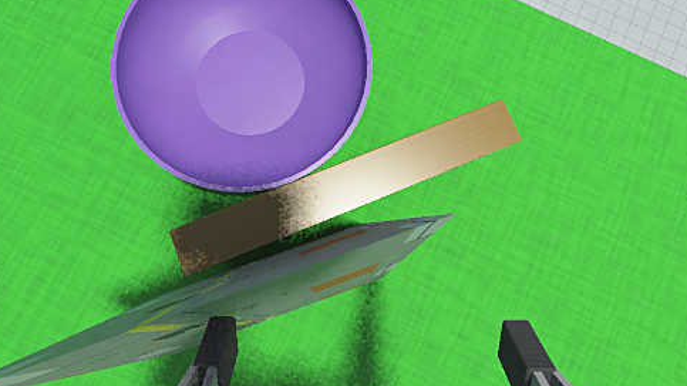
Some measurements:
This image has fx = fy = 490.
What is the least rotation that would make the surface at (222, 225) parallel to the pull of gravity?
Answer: Around 90°.
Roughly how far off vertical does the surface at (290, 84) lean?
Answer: Around 90°.
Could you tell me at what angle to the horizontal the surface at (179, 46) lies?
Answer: Around 28°.
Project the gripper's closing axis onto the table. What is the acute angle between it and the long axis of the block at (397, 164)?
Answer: Around 22°.
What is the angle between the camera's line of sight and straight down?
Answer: Around 6°.
